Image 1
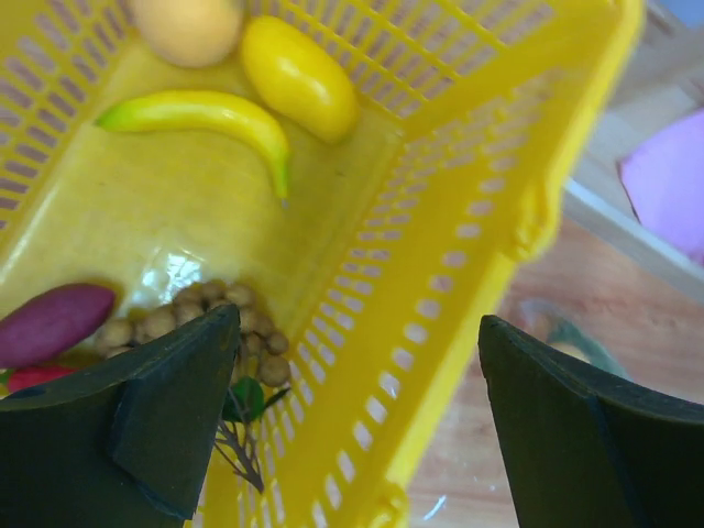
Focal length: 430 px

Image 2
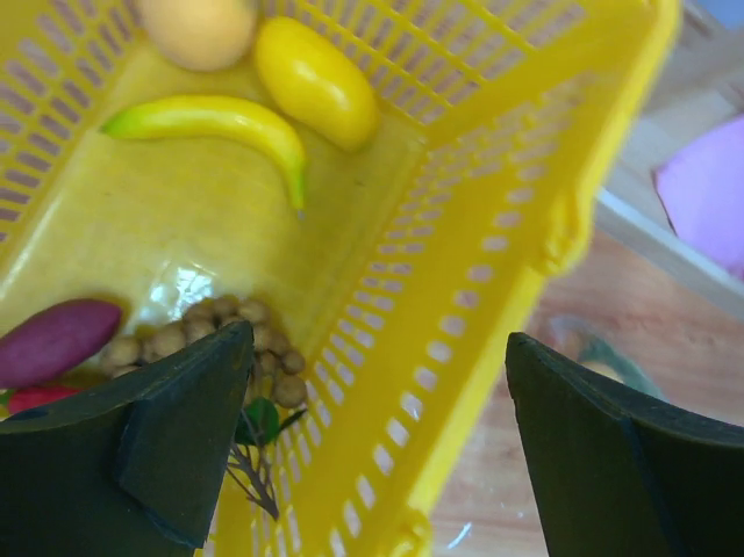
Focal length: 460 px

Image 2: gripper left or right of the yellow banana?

Right.

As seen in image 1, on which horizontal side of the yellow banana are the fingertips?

Right.

